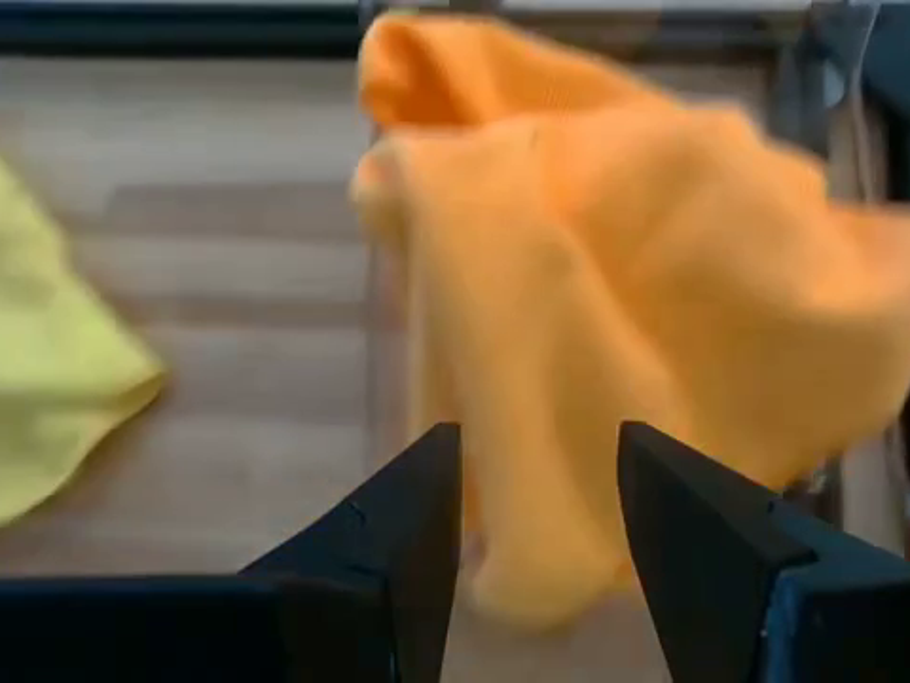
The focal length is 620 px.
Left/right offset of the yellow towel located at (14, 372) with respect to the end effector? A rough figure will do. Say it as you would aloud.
Left: twenty-two centimetres.
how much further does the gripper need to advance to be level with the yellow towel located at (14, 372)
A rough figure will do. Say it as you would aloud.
Fifteen centimetres.
